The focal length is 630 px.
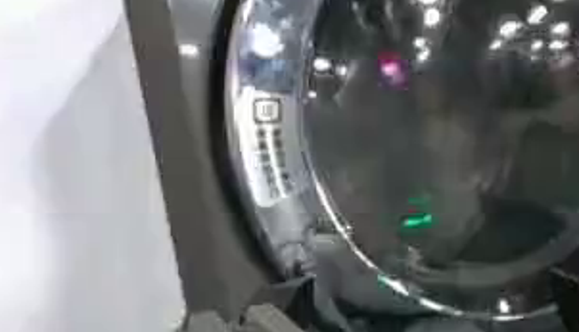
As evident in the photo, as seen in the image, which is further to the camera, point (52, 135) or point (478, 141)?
point (52, 135)

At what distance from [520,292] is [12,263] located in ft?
3.33

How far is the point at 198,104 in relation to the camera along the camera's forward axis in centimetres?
61.5

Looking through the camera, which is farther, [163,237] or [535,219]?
[163,237]

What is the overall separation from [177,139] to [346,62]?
0.18 meters

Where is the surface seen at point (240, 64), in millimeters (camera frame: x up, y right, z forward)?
(94, -42, 593)

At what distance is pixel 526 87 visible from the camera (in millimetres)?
659

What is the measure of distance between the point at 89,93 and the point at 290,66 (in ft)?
2.73

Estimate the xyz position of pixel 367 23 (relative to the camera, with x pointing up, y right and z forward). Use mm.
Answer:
(148, 81, 649)

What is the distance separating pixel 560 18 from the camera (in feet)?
2.16

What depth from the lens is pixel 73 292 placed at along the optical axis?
4.355ft

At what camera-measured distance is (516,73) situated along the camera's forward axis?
25.85 inches

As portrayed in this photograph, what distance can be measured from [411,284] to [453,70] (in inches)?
8.99

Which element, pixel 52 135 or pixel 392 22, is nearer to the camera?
pixel 392 22

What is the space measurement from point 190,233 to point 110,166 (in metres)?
0.75

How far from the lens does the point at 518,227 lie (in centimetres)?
65.9

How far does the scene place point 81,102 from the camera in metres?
1.32

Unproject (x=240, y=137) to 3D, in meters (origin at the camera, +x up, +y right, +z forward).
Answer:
(0.027, -0.042, 0.598)

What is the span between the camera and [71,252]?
52.19 inches

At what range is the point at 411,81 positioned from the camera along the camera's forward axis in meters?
0.65

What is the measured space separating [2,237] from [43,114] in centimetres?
24.1
